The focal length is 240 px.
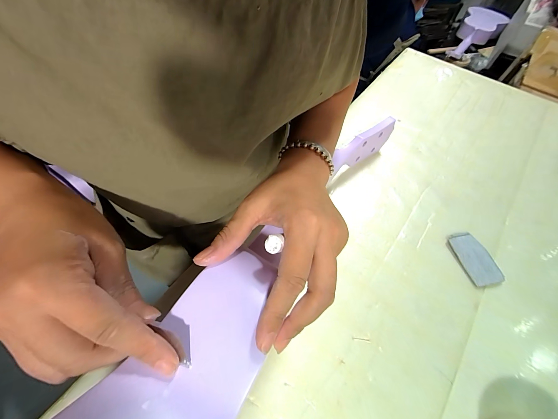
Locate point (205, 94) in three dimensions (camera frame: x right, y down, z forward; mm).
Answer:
(-39, -60, 127)

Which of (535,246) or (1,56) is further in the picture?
(535,246)

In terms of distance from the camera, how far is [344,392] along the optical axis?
0.26 m

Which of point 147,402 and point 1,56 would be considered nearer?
point 1,56

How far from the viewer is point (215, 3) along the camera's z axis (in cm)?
10.7

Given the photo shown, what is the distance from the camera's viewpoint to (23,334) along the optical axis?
0.12 metres

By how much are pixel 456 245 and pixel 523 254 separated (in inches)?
10.59

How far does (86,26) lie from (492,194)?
0.54 metres

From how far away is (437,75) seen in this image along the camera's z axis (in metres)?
0.57

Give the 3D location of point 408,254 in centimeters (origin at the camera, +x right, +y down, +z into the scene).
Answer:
(18.4, 6.4, 34.2)

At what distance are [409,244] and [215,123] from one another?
323 mm

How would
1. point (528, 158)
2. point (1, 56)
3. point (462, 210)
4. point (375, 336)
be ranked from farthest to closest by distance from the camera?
1. point (528, 158)
2. point (462, 210)
3. point (375, 336)
4. point (1, 56)

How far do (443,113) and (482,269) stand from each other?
0.35 m

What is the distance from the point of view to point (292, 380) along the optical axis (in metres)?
0.26

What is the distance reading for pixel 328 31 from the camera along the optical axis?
14.0 cm

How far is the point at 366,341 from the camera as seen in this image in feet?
0.94

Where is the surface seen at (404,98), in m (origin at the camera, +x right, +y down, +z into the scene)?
(0.278, -0.245, 0.534)

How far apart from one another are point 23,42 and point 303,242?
0.516 ft

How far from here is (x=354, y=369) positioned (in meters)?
0.27

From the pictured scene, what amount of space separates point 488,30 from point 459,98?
1226 millimetres

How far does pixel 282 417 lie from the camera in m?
0.25

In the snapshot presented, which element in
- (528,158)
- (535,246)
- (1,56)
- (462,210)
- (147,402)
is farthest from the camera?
(528,158)

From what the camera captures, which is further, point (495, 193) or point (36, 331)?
point (495, 193)
